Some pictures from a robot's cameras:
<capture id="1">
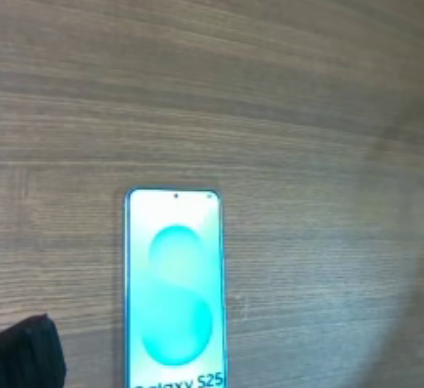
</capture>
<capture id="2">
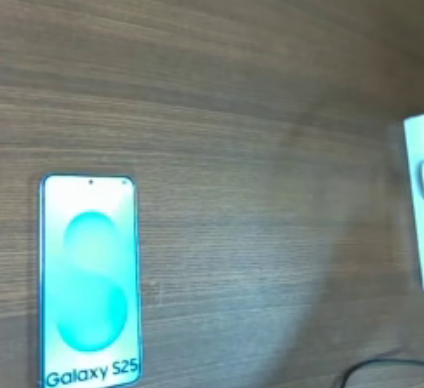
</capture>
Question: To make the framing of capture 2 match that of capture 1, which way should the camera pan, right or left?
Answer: left

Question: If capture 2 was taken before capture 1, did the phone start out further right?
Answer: no

